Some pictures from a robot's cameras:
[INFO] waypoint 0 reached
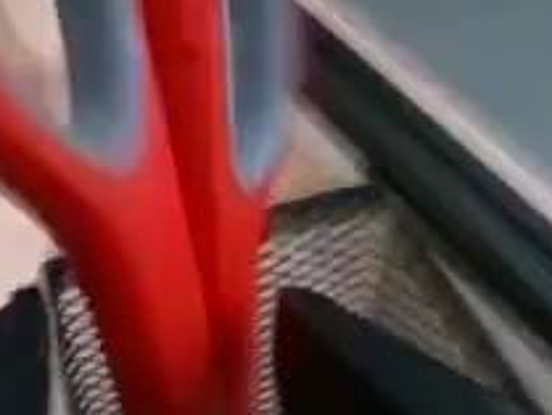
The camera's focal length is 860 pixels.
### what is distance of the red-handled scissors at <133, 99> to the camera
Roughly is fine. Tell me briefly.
The depth of the red-handled scissors at <133, 99> is 85 millimeters.

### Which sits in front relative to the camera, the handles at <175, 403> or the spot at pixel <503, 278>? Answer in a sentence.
Of the handles at <175, 403> and the spot at pixel <503, 278>, the shallower in depth is the handles at <175, 403>.

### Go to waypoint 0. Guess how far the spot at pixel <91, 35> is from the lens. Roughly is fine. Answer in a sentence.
The distance from the camera to the spot at pixel <91, 35> is 84 millimeters.

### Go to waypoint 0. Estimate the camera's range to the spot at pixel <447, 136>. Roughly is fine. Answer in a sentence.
In camera coordinates, the spot at pixel <447, 136> has a depth of 244 millimeters.

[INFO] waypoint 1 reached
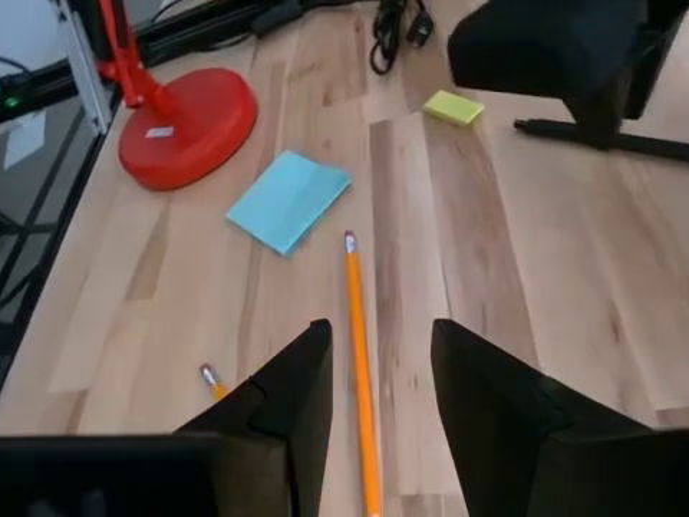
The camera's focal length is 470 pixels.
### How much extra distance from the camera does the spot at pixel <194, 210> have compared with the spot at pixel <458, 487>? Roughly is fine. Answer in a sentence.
Along the depth axis, the spot at pixel <194, 210> lies beyond the spot at pixel <458, 487> by 181 millimeters.

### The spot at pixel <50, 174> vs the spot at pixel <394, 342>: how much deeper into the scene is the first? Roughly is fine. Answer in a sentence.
Relative to the spot at pixel <394, 342>, the spot at pixel <50, 174> is further back by 2011 millimeters.

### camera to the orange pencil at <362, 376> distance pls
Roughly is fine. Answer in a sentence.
The image puts the orange pencil at <362, 376> at a depth of 268 millimeters.

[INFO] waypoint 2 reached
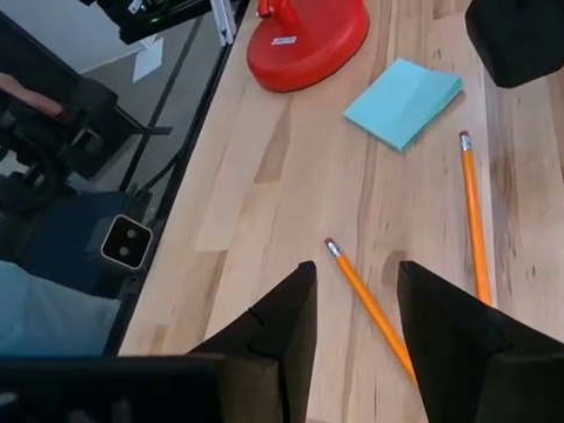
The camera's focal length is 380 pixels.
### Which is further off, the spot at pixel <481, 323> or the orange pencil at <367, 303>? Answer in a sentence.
Of the spot at pixel <481, 323> and the orange pencil at <367, 303>, the camera is farther from the orange pencil at <367, 303>.

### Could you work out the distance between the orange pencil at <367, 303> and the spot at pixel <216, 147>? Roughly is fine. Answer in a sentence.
The orange pencil at <367, 303> and the spot at pixel <216, 147> are 261 millimeters apart.

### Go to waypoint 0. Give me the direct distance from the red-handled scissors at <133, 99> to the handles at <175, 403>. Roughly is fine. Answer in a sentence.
The distance from the red-handled scissors at <133, 99> to the handles at <175, 403> is 33 millimeters.

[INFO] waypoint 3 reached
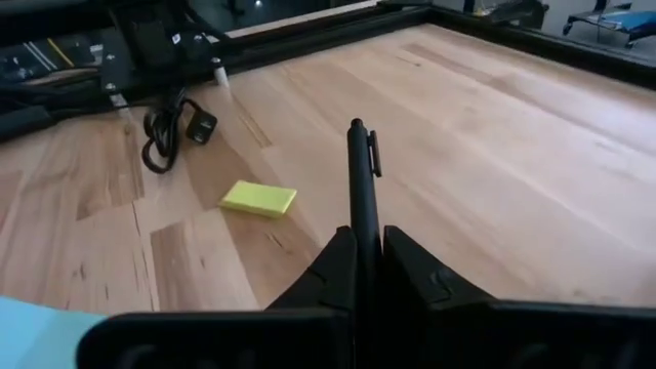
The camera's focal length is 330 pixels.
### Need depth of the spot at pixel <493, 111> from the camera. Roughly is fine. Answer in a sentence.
The distance from the camera to the spot at pixel <493, 111> is 280 millimeters.

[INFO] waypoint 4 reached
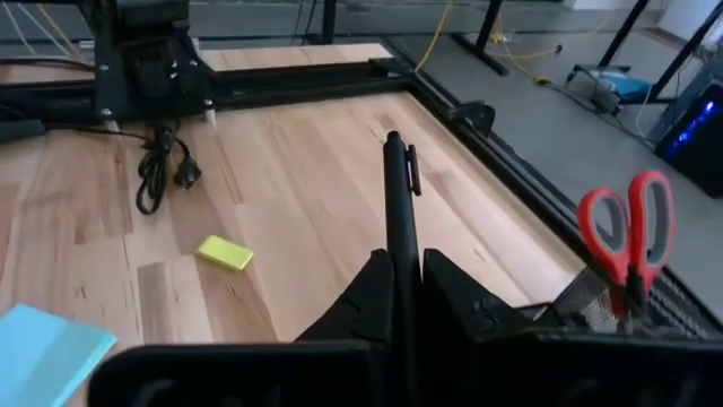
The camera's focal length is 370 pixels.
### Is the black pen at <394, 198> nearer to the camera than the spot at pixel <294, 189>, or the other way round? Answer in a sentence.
Looking at the spot at pixel <294, 189> and the black pen at <394, 198>, the camera sits closer to the black pen at <394, 198>.

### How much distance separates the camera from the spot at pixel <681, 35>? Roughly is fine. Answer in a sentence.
The spot at pixel <681, 35> lies at roughly 3644 millimeters from the camera.

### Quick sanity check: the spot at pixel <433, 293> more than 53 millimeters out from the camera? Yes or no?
Yes.

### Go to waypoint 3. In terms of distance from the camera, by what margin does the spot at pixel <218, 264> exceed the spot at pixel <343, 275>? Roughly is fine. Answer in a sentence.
Along the optical axis, the spot at pixel <218, 264> is offset behind the spot at pixel <343, 275> by 110 millimeters.

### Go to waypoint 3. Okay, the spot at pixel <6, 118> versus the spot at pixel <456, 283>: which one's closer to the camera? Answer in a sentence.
Checking the spot at pixel <6, 118> against the spot at pixel <456, 283>, the one with less depth is the spot at pixel <456, 283>.

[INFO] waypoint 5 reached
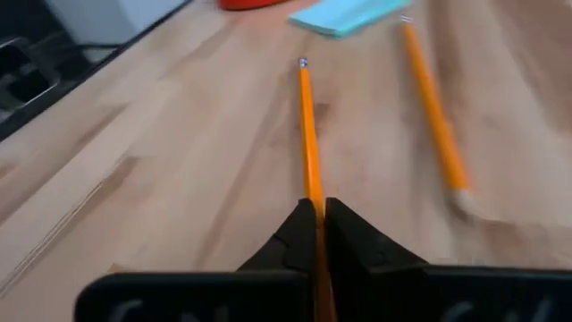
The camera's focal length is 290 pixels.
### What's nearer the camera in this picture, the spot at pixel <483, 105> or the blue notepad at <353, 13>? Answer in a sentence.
The nearer to the camera, of the spot at pixel <483, 105> and the blue notepad at <353, 13>, is the spot at pixel <483, 105>.

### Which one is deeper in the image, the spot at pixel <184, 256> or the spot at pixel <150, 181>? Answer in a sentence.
Comparing how far the spot at pixel <150, 181> and the spot at pixel <184, 256> are from the camera, the farther is the spot at pixel <150, 181>.

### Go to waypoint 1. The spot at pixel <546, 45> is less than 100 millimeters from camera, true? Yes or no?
No.

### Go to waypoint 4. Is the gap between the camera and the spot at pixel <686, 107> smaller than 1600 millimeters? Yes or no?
No.

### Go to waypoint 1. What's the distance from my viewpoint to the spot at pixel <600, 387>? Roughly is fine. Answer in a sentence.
The distance from the camera to the spot at pixel <600, 387> is 227 millimeters.

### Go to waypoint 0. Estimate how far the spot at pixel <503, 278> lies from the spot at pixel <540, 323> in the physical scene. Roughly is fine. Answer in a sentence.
A string stretched from the spot at pixel <540, 323> to the spot at pixel <503, 278> would measure 13 millimeters.

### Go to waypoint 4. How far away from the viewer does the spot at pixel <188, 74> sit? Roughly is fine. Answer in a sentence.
The camera sees the spot at pixel <188, 74> at a depth of 452 millimeters.

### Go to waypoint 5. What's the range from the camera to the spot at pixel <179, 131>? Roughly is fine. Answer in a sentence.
The spot at pixel <179, 131> is at a depth of 198 millimeters.

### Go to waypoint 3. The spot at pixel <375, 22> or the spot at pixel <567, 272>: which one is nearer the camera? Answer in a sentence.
Of the two, the spot at pixel <375, 22> and the spot at pixel <567, 272>, the one nearest the camera is the spot at pixel <567, 272>.

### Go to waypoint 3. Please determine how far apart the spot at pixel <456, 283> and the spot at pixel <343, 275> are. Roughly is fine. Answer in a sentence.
The actual distance between the spot at pixel <456, 283> and the spot at pixel <343, 275> is close to 24 millimeters.

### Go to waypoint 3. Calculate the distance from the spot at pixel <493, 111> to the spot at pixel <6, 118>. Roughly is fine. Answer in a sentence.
The vector from the spot at pixel <493, 111> to the spot at pixel <6, 118> has a length of 434 millimeters.

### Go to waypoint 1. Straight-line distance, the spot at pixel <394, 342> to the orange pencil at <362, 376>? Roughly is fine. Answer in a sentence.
The distance separating the spot at pixel <394, 342> and the orange pencil at <362, 376> is roughly 28 millimeters.

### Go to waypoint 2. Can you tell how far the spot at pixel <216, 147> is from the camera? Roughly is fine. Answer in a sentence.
Relative to the camera, the spot at pixel <216, 147> sits at a depth of 436 millimeters.

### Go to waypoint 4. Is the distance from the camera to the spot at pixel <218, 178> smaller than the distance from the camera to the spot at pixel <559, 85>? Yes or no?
Yes.

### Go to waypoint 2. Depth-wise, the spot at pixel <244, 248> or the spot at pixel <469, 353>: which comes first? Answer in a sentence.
In the depth comparison of the spot at pixel <244, 248> and the spot at pixel <469, 353>, the closer one is the spot at pixel <469, 353>.

